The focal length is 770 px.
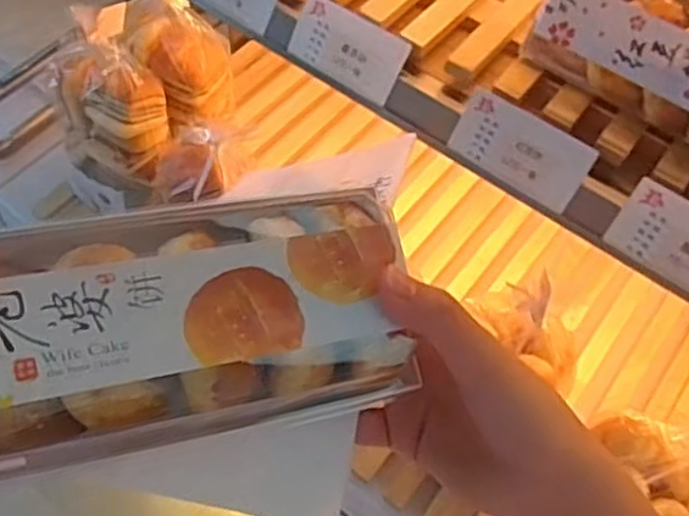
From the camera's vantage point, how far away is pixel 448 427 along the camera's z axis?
13.12 inches

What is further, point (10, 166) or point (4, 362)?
point (10, 166)

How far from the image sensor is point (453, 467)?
1.104 ft

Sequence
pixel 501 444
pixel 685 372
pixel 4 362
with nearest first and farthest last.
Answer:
pixel 4 362 < pixel 501 444 < pixel 685 372

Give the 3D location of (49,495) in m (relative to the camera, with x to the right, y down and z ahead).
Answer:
(-0.524, 0.422, 1.361)

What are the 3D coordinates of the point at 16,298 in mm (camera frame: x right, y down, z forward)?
(-105, 13, 242)

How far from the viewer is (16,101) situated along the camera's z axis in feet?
3.006

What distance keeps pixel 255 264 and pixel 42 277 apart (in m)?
0.072

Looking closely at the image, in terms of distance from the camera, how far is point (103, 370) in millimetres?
247

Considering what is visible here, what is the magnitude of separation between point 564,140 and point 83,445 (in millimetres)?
361

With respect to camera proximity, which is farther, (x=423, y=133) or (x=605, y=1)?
(x=423, y=133)

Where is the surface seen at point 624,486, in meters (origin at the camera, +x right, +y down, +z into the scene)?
(0.112, 0.091, 0.321)

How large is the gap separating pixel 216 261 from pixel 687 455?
436 mm

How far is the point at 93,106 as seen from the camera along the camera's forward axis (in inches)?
28.46

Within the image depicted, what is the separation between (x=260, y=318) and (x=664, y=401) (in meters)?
0.688

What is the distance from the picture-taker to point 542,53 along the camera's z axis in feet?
1.720

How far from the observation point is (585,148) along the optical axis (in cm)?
49.8

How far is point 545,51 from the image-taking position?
1.716 feet

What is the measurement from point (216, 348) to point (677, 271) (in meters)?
0.344

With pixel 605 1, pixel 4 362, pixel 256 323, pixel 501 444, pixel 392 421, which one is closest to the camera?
pixel 4 362

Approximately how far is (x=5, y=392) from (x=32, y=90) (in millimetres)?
782

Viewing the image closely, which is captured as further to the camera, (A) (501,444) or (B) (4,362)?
(A) (501,444)

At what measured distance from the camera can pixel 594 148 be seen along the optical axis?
1.628 feet
